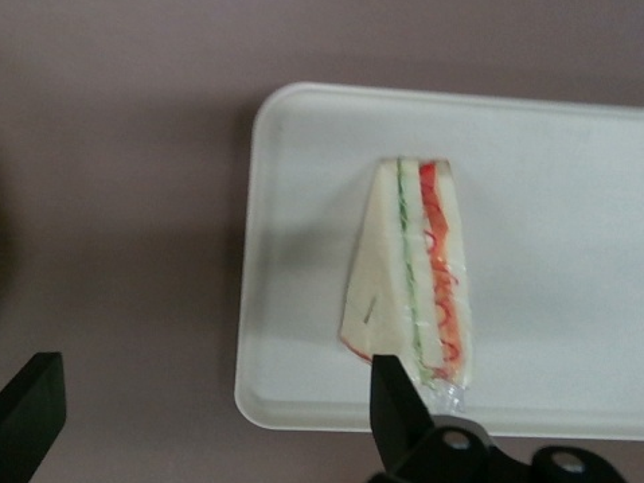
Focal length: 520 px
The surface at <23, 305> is 0.00 metres above the table.
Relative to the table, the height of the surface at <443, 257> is 0.06 metres.
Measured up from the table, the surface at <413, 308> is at 0.08 metres.
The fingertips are 0.20 metres off the table.
